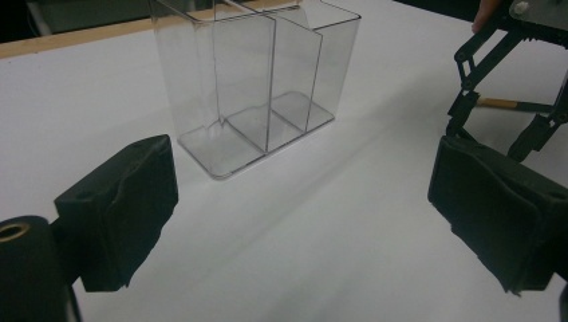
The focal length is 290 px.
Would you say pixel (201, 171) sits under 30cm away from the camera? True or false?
true
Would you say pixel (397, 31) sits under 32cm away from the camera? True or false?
false
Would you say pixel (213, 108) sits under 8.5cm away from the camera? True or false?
false
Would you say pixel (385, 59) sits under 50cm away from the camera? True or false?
true
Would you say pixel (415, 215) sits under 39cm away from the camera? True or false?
true
